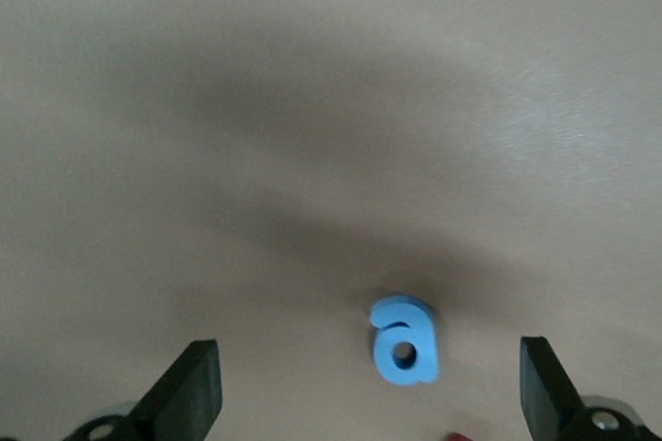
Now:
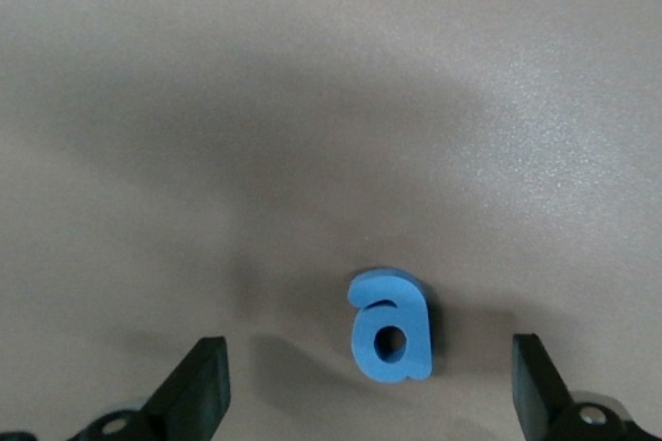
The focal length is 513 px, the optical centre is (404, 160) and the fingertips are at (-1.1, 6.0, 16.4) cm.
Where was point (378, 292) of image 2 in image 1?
[394, 316]
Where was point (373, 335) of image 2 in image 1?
[390, 349]
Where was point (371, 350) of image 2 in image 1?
[390, 360]
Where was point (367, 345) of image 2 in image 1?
[386, 357]
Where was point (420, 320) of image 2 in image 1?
[428, 336]
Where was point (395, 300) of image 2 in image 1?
[408, 322]
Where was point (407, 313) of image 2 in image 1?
[417, 331]
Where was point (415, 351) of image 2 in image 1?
[424, 361]
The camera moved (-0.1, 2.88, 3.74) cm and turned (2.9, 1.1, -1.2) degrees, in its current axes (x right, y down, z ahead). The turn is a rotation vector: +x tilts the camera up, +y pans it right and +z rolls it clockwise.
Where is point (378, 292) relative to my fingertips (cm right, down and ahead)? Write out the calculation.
Same point in image 1: (394, 316)
Lens distortion: small
Without the rotation = (394, 316) rotated by (-2.9, -1.1, 1.2) degrees = (380, 345)
Shift in y = 345 - 292 = 53 px
Pixels from centre = 345 - 160 = 185 px
Depth = (focal length × move down - pixels from centre × move ahead) / shift = (513 × 2.88 - 185 × 3.74) / 53 = (1477.44 - 691.9) / 53 = 785.54 / 53 = 14.8 cm
Right of the camera = (x - centre x) × depth / focal length = (378 - 404) × 14.8 / 513 = -0.8 cm
Down from the camera = (y - centre y) × depth / focal length = (292 - 160) × 14.8 / 513 = 3.8 cm
Offset = (right, down, depth) - fingertips = (-0.8, 3.8, 14.8) - (-1.1, 6.0, 16.4) = (0.3, -2.2, -1.6) cm
Between the fingers? no
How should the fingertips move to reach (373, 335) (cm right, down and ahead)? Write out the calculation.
Same point in image 1: (390, 349)
Lens distortion: small
Without the rotation = (390, 349) rotated by (-2.9, -1.1, 1.2) degrees = (375, 379)
Shift in y = 379 - 335 = 44 px
Pixels from centre = 379 - 160 = 219 px
Depth = (focal length × move down - pixels from centre × move ahead) / shift = (513 × 2.88 - 219 × 3.74) / 44 = (1477.44 - 819.06) / 44 = 658.38 / 44 = 15.0 cm
Right of the camera = (x - centre x) × depth / focal length = (373 - 404) × 15.0 / 513 = -0.9 cm
Down from the camera = (y - centre y) × depth / focal length = (335 - 160) × 15.0 / 513 = 5.1 cm
Offset = (right, down, depth) - fingertips = (-0.9, 5.1, 15.0) - (-1.1, 6.0, 16.4) = (0.2, -0.9, -1.4) cm
Between the fingers? yes
